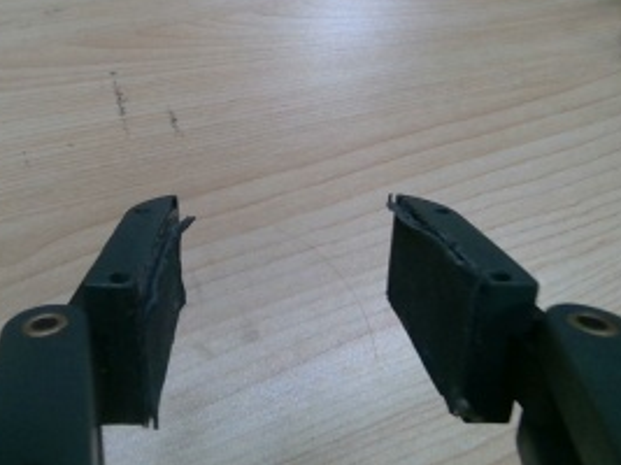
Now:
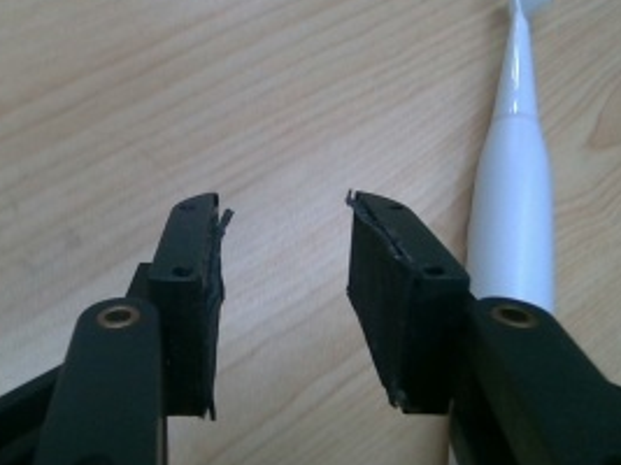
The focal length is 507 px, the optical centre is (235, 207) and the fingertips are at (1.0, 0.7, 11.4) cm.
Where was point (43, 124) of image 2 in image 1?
[230, 213]
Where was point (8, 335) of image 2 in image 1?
[181, 419]
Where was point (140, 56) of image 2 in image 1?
[325, 164]
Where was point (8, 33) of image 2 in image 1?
[205, 123]
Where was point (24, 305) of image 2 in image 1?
[199, 390]
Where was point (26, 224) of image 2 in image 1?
[207, 308]
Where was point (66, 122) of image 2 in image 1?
[252, 215]
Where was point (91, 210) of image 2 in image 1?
[270, 306]
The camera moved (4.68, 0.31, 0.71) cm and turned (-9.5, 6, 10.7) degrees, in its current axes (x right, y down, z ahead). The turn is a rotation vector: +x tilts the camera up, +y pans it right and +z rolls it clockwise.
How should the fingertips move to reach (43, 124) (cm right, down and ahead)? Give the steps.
In image 1: (230, 213)
Lens distortion: small
Corrected for the turn = (230, 213) rotated by (9.5, -6, -10.7) degrees = (170, 134)
Parallax in x = 170 - 43 = 127 px
Pixels from centre = 170 - 235 = -65 px
Depth = (focal length * move right - pixels from centre * move ahead) / parallax = (507 * 4.68 - (-65) * 0.71) / 127 = (2372.76 - (-46.15)) / 127 = 2418.91 / 127 = 19.0 cm
Right of the camera = (x - centre x) * depth / focal length = (43 - 235) * 19.0 / 507 = -7.2 cm
Down from the camera = (y - centre y) * depth / focal length = (124 - 207) * 19.0 / 507 = -3.1 cm
Offset = (right, down, depth) - fingertips = (-7.2, -3.1, 19.0) - (1.0, 0.7, 11.4) = (-8.2, -3.8, 7.6) cm
Between the fingers? no
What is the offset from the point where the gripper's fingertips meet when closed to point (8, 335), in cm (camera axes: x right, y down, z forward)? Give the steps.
In image 1: (181, 419)
Lens distortion: small
Corrected for the turn = (181, 419) rotated by (9.5, -6, -10.7) degrees = (162, 339)
Parallax in x = 162 - 8 = 154 px
Pixels from centre = 162 - 235 = -73 px
Depth = (focal length * move right - pixels from centre * move ahead) / parallax = (507 * 4.68 - (-73) * 0.71) / 154 = (2372.76 - (-51.83)) / 154 = 2424.59 / 154 = 15.7 cm
Right of the camera = (x - centre x) * depth / focal length = (8 - 235) * 15.7 / 507 = -7.0 cm
Down from the camera = (y - centre y) * depth / focal length = (335 - 207) * 15.7 / 507 = 4.0 cm
Offset = (right, down, depth) - fingertips = (-7.0, 4.0, 15.7) - (1.0, 0.7, 11.4) = (-8.0, 3.3, 4.3) cm
Between the fingers? no
